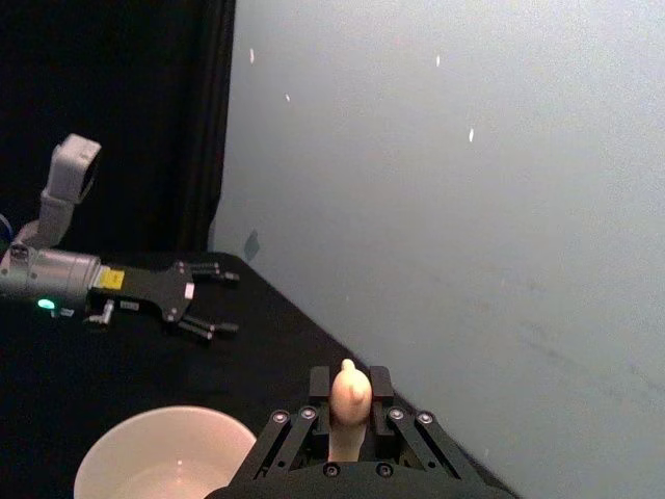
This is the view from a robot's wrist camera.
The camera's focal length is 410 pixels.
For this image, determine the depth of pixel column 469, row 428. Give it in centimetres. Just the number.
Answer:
49.4
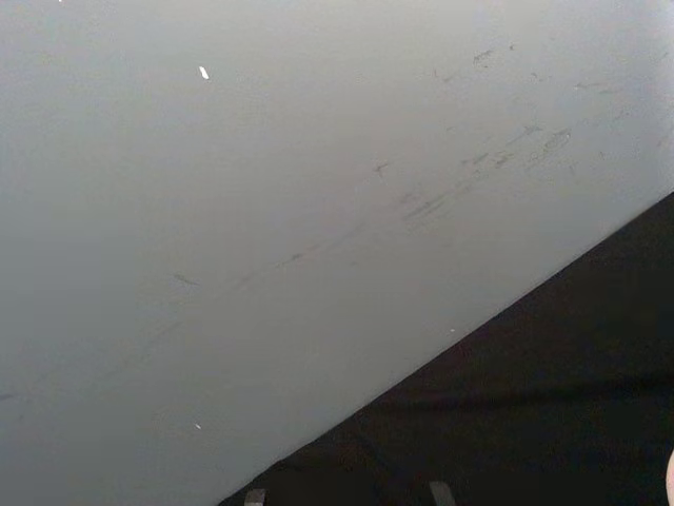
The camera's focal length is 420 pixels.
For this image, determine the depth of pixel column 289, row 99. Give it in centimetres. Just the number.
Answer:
37.1
